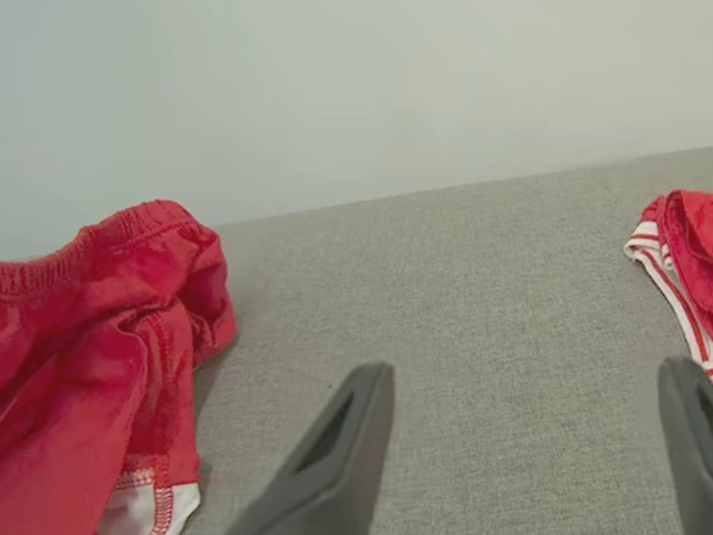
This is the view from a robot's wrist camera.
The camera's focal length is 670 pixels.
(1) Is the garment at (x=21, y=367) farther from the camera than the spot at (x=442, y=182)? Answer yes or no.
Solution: no
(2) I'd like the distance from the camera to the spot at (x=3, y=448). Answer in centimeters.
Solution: 31.6 cm from the camera.
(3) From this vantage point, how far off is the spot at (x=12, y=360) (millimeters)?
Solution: 301 mm.
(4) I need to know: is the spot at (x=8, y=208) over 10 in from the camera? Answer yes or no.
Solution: yes
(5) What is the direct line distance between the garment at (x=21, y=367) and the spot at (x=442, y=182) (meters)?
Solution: Straight line: 0.451 m.
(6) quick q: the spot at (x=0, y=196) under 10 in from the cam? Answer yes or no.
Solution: no
